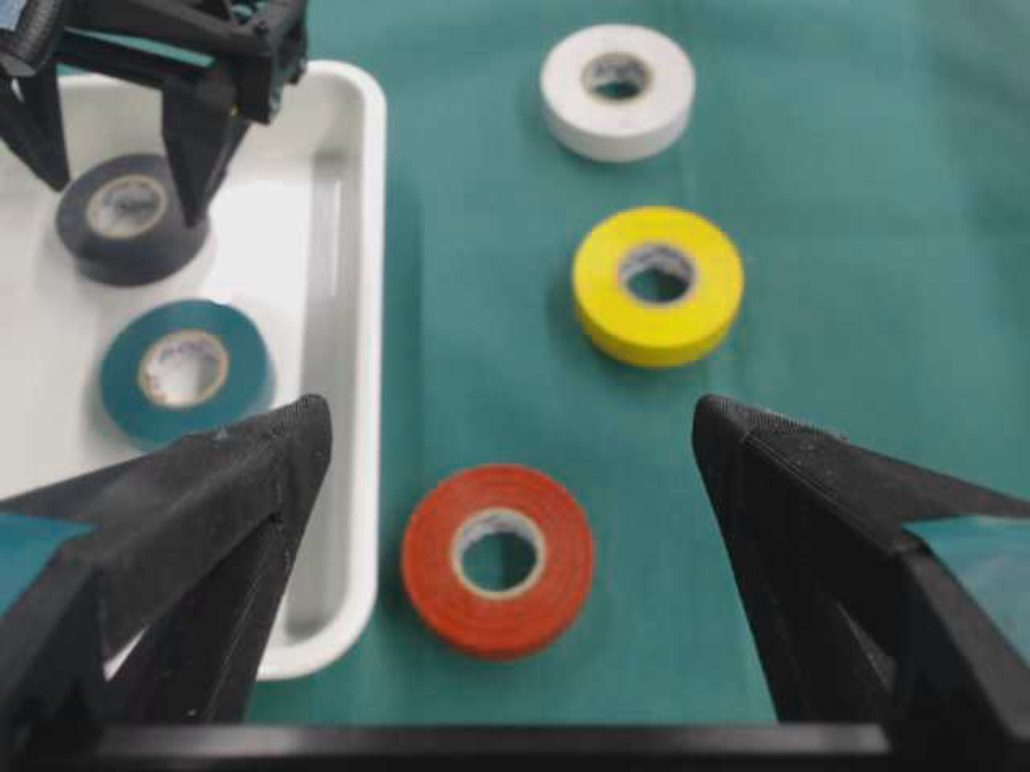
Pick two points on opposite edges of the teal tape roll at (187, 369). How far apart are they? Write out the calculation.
Actual size: about 6.9 cm
Edges: (104, 395), (262, 342)
Apparent size = sqrt((262 - 104)^2 + (395 - 342)^2) = 167 px
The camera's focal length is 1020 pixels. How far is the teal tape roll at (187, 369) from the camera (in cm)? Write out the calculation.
Depth = focal length * actual size / apparent size = 1020 * 6.9 / 167 = 42.1 cm
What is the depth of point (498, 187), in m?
0.50
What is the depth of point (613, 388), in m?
0.45
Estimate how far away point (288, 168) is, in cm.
51.3
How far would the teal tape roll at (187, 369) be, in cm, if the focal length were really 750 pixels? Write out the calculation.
Depth = focal length * actual size / apparent size = 750 * 6.9 / 167 = 31.0 cm
